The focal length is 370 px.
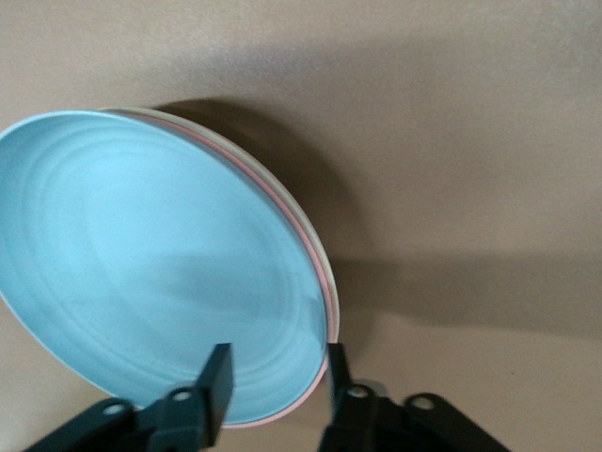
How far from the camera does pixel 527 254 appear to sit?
15.9 cm

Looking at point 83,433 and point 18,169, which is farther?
point 18,169

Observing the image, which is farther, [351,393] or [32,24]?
[32,24]

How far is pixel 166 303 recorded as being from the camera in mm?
215

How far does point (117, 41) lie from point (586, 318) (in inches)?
10.00

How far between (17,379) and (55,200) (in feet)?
0.789

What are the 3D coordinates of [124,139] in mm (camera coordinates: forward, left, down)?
(165, 82, -40)

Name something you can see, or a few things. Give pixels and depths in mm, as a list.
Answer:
- pink plate [310, 240]: 152 mm

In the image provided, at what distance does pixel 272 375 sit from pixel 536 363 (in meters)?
0.136

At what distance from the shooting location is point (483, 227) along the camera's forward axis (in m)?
0.159

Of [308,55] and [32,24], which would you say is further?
[32,24]

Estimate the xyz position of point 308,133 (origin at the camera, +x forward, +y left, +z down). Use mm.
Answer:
(165, -3, -43)

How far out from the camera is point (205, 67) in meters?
0.167

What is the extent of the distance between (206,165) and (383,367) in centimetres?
15.4

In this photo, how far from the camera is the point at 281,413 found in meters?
0.187

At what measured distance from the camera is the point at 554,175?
0.141 meters

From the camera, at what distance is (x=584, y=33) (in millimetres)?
120

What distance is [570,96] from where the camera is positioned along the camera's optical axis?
128mm
